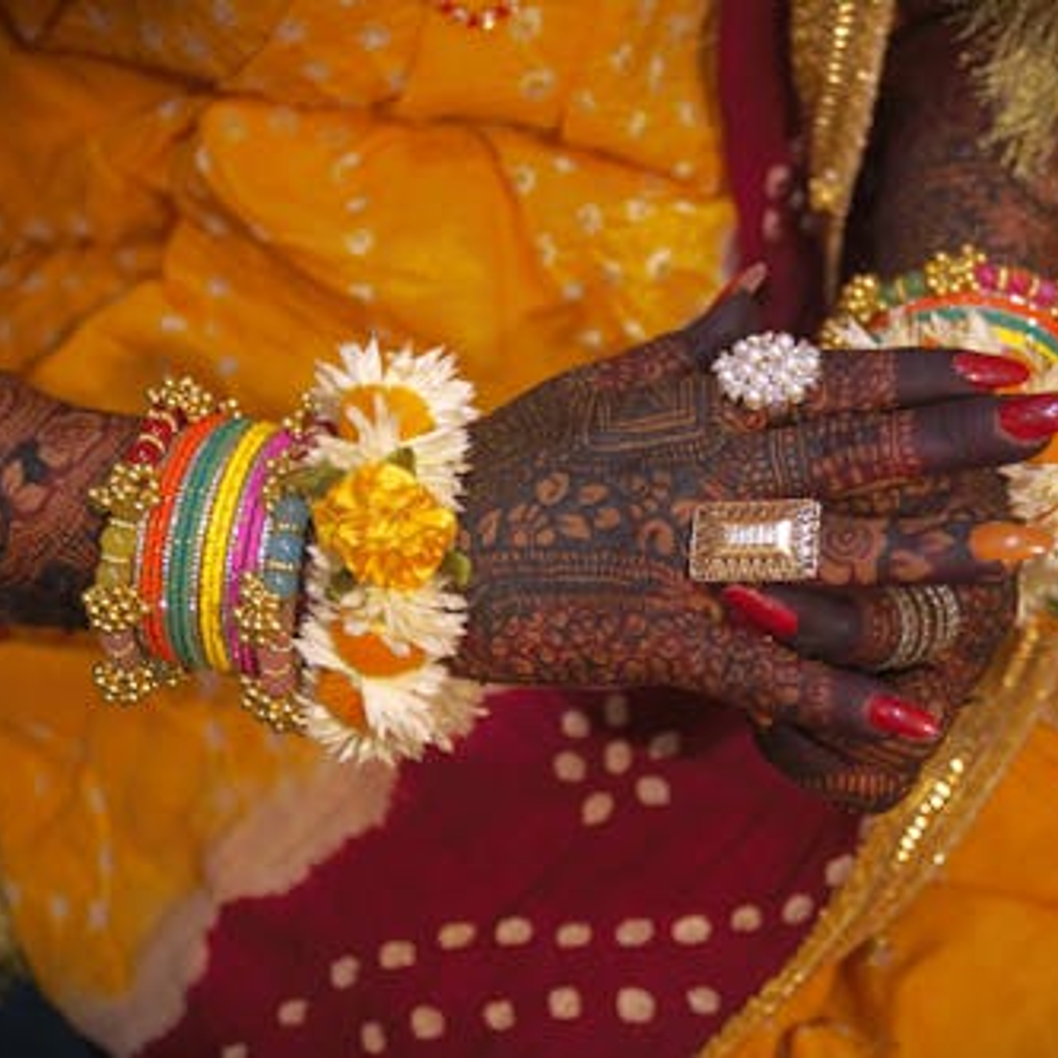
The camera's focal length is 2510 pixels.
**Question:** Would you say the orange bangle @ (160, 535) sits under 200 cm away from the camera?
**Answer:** Yes.

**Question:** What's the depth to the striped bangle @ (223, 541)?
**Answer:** 67.1 cm.

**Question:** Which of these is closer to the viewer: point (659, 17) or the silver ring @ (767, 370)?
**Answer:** The silver ring @ (767, 370).

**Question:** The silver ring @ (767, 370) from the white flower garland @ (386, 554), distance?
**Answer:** 11.3 cm.

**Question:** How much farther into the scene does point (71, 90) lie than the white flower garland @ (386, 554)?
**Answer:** 14.6 cm.

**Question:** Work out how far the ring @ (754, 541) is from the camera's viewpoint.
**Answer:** 65.3 cm.

